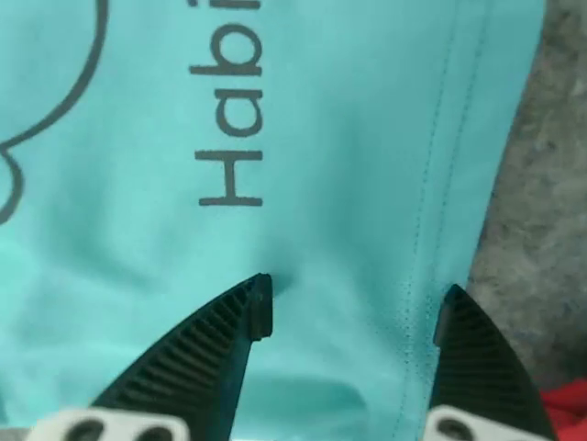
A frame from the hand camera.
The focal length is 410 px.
<question>camera to the point at (504, 347) distance pls
A. 0.537 meters
B. 0.096 meters
C. 0.302 meters
D. 0.170 meters</question>
<answer>B.</answer>
<question>depth of the point at (339, 387)
A. 0.546 meters
B. 0.280 meters
C. 0.143 meters
D. 1.066 meters</question>
<answer>C.</answer>
<question>How far away from the viewer does the point at (434, 16) sit?
A. 0.049 meters
B. 0.101 meters</question>
<answer>B.</answer>
<question>I'd like to know the distance between the point at (339, 387) and the point at (189, 32).
A. 0.069 meters
B. 0.119 meters
C. 0.206 meters
D. 0.355 meters</question>
<answer>B.</answer>
